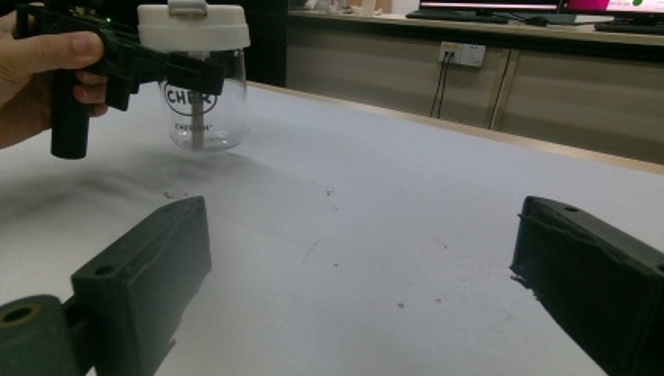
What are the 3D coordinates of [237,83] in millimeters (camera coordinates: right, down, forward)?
(-79, -87, 286)

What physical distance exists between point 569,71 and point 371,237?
1.376 m

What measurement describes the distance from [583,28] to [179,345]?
5.061ft

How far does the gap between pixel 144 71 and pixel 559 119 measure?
1483mm

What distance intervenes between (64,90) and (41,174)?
0.325 ft

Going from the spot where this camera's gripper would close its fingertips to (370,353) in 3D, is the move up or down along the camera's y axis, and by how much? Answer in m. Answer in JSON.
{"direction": "down", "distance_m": 0.072}

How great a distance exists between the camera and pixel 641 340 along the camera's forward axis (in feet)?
0.197

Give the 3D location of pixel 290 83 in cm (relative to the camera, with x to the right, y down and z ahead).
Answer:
(-21.4, -54.2, 178.1)

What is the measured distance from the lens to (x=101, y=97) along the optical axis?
0.850 feet

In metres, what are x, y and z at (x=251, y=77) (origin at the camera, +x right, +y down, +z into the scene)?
(-0.308, -0.423, 1.307)

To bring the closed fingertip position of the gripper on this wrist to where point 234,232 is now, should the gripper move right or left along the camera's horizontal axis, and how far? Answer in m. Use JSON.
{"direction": "left", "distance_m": 0.077}

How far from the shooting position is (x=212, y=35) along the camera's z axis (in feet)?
0.809

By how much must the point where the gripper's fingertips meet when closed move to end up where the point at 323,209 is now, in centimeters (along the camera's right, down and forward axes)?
(-1.5, 1.0, 15.5)

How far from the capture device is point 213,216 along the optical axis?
0.254 meters

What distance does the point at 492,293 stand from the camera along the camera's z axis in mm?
196

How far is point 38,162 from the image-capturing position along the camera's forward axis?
0.321 meters

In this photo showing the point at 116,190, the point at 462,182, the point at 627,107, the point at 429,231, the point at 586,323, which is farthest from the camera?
the point at 627,107

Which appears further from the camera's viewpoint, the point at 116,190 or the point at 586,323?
the point at 116,190

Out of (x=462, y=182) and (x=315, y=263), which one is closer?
(x=315, y=263)

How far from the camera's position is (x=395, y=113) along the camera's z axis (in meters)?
0.559

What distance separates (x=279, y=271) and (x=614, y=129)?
1494 millimetres

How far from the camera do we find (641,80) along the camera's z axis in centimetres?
114.2

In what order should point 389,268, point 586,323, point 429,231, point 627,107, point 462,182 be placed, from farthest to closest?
point 627,107
point 462,182
point 429,231
point 389,268
point 586,323

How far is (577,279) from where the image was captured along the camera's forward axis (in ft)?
0.238

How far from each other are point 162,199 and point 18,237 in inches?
3.53

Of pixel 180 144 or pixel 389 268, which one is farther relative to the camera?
pixel 180 144

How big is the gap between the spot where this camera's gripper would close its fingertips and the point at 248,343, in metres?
0.099
